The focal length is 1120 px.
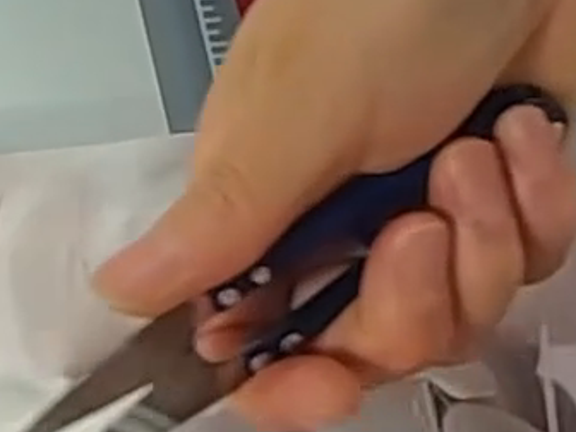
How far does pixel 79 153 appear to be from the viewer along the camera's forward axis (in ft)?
0.83

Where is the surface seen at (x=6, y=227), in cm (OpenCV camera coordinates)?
(-6.0, 0.2, 23.6)

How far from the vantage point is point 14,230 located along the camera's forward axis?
236 millimetres

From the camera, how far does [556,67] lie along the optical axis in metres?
0.22

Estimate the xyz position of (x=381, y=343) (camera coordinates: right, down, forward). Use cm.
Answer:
(1.7, 2.3, 20.7)

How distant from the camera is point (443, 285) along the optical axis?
0.672ft

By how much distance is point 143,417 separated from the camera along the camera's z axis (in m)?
0.20

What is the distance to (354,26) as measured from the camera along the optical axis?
0.637ft

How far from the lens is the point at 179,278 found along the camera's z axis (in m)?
0.19

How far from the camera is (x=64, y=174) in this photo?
24.5cm

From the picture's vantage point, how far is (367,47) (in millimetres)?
194

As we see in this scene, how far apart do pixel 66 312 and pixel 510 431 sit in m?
0.13

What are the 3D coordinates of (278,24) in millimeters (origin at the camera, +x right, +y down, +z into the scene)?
(-2, -34, 199)

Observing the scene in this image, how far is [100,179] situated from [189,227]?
0.180ft
